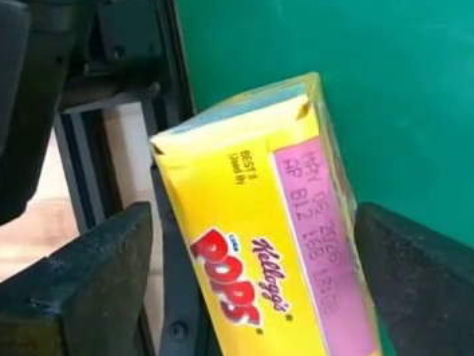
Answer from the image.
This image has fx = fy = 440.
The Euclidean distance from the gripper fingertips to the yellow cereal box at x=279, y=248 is 1.3 cm.
